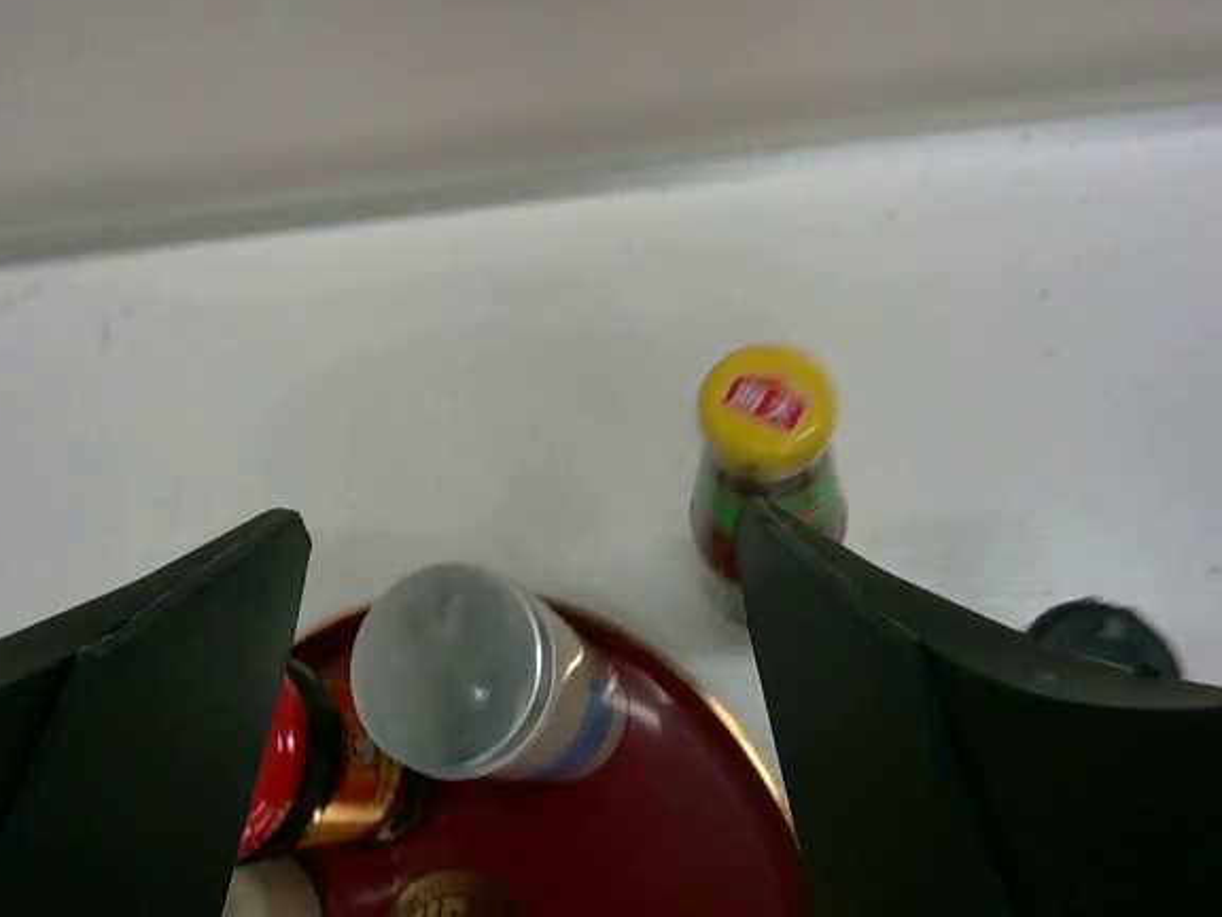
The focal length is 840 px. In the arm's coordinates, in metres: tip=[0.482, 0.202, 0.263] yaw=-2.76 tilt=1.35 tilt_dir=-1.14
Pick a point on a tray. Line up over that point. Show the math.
Tray: pixel (677, 831)
Spot straight below the gripper: (673, 703)
Gap right in the image ~ -0.003 m
Gap up in the image ~ -0.048 m
Image right, in the arm's axes = (cos(yaw), sin(yaw)) = (cos(-2.76), sin(-2.76)) = (-0.928, -0.372)
Image up, in the arm's axes = (-sin(yaw), cos(yaw)) = (0.372, -0.928)
Move = gap right * image right + gap up * image up = -0.003 * (-0.928, -0.372) + (-0.048) * (0.372, -0.928) = (-0.015, 0.046) m
Goal = tip + move = (0.482, 0.202) + (-0.015, 0.046) = (0.467, 0.248) m
Length of the move = sqrt((-0.015)**2 + 0.046**2) = 0.048 m
Lined up before moving (within 0.02 m)? 0.048 >= 0.02, so no
